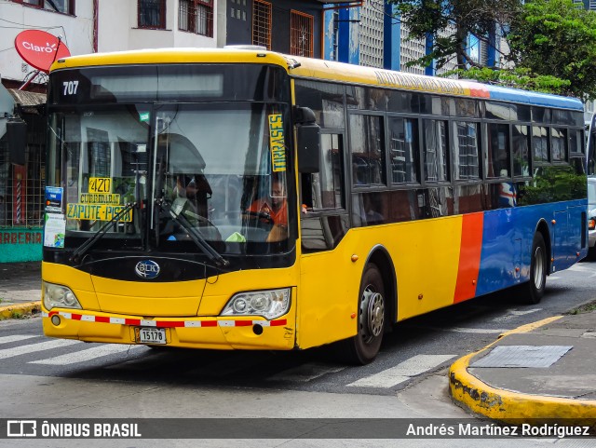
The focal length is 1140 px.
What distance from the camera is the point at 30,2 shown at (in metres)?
21.6

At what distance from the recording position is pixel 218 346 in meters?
9.33

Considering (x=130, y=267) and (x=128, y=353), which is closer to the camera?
(x=130, y=267)

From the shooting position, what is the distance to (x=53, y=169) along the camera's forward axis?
32.9 ft

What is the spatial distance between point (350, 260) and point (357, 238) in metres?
0.28

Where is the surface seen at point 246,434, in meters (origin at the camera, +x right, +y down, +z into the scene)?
(-0.35, 1.43, 7.77)

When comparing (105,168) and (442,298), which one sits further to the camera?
(442,298)

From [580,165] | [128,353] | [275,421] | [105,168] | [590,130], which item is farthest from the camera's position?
[590,130]

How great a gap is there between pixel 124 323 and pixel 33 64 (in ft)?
39.2

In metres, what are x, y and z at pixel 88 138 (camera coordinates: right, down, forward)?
(-1.80, -0.74, 9.84)

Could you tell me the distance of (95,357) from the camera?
37.0 ft

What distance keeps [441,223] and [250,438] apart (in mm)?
5907

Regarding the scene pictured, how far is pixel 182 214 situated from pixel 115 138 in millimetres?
912

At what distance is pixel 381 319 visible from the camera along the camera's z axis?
36.8 feet

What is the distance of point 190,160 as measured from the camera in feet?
31.0

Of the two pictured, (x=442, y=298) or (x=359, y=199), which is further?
(x=442, y=298)

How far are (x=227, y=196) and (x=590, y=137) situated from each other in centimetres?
2136

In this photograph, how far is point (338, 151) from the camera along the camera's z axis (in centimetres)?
1053

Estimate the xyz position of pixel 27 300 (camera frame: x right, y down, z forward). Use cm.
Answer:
(-389, 110, 1642)

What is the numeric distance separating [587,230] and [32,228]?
10.8m

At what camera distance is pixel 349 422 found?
27.2 ft

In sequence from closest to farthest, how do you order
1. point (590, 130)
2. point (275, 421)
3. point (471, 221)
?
1. point (275, 421)
2. point (471, 221)
3. point (590, 130)

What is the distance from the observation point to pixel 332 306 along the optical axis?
10.1m
